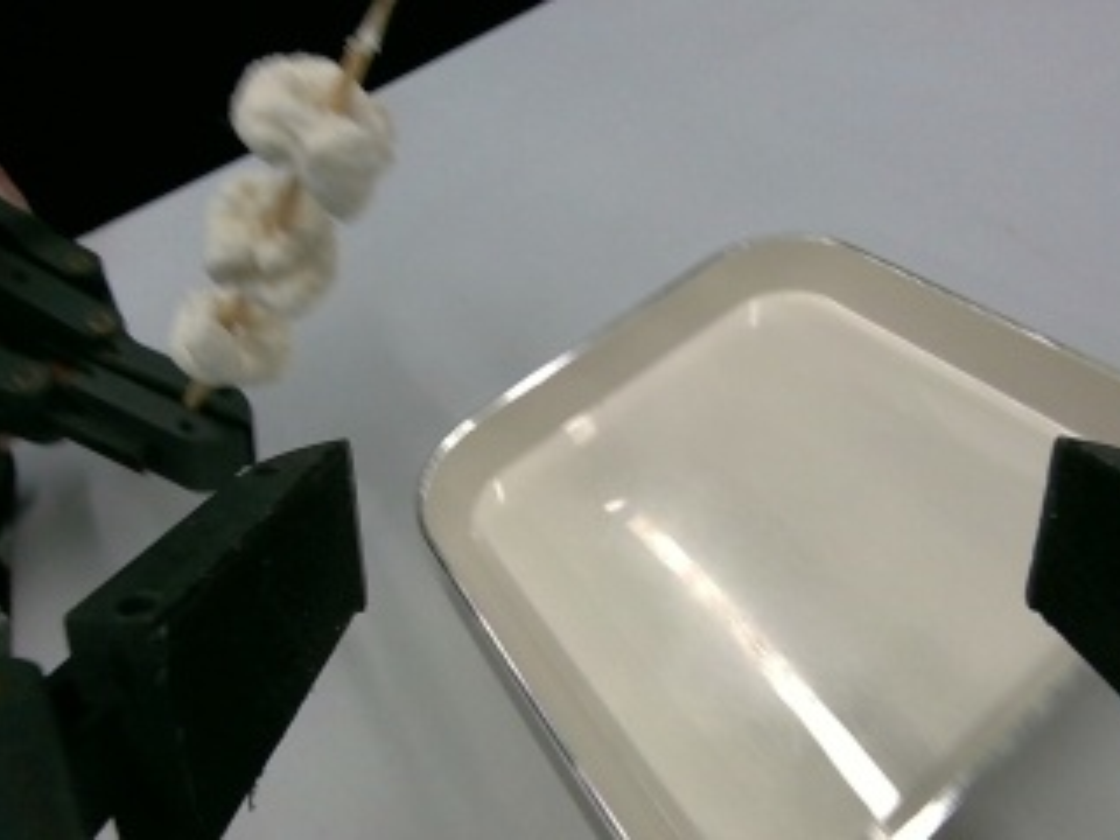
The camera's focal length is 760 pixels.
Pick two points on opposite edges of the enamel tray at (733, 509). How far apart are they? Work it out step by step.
True span ~ 15.1 cm
Edges: (541, 729), (1093, 365)
Span in the image = sqrt((1093 - 541)**2 + (729 - 365)**2) = 661 px
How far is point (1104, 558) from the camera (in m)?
0.084
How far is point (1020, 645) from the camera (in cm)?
15.6
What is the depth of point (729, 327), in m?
0.245
